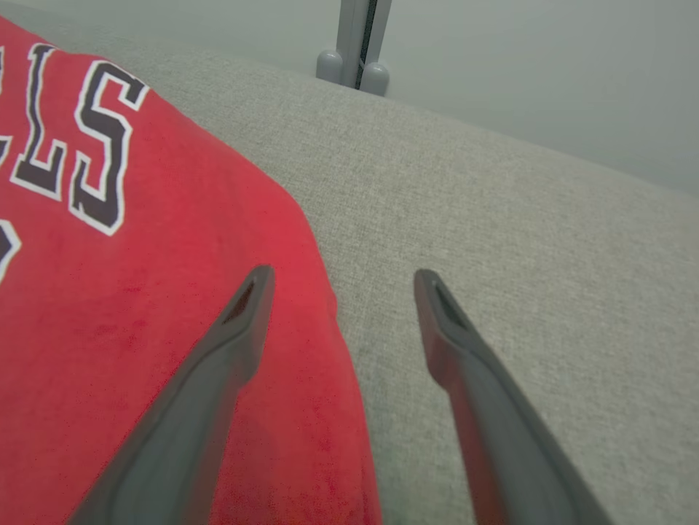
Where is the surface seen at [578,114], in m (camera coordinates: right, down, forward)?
(0.308, -0.200, 0.473)

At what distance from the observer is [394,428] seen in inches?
5.09

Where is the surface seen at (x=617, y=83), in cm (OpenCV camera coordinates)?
(33.3, -22.2, 43.0)

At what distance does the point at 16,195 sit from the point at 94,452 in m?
0.093

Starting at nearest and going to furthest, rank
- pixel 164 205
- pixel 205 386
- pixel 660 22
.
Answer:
1. pixel 205 386
2. pixel 164 205
3. pixel 660 22

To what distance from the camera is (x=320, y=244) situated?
16.9cm

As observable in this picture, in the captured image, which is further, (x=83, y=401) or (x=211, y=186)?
(x=211, y=186)

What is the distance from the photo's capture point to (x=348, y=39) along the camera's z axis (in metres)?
0.489

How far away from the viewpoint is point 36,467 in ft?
0.286

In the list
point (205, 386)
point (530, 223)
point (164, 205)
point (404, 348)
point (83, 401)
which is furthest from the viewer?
point (530, 223)

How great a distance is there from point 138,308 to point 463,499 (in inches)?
4.80

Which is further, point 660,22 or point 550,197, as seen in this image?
point 660,22

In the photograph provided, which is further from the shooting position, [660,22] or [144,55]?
[660,22]

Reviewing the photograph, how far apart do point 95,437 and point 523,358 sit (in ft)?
0.504

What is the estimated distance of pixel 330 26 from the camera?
0.477m

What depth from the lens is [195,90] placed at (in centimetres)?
22.7

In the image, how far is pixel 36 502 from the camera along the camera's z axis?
85 millimetres

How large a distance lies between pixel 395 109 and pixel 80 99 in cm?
18.9

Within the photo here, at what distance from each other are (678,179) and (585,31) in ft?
0.876

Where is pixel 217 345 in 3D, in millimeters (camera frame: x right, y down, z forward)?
(-29, 18, 77)

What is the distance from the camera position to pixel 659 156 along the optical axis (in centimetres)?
48.2

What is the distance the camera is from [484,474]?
63 millimetres

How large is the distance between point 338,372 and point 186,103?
0.621 ft
